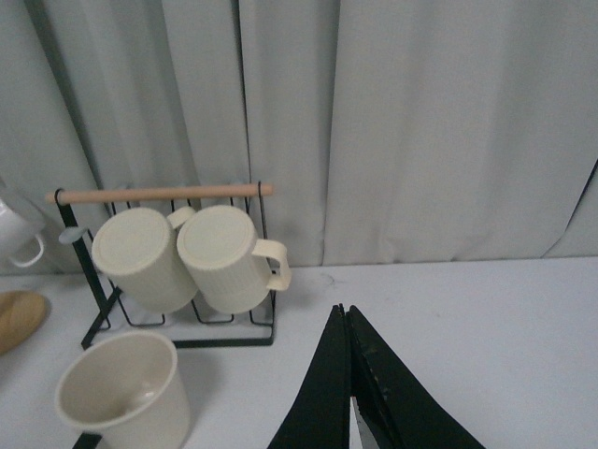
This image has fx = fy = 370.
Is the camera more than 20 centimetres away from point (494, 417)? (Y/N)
Y
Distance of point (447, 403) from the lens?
The depth is 37.5 centimetres.
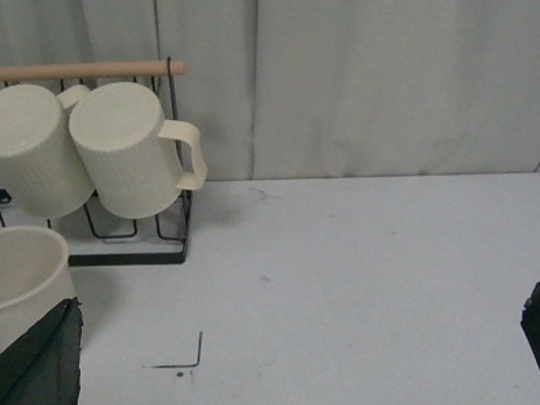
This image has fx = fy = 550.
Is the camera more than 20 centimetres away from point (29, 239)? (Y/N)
Y
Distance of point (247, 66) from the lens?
The depth is 54.8 centimetres.
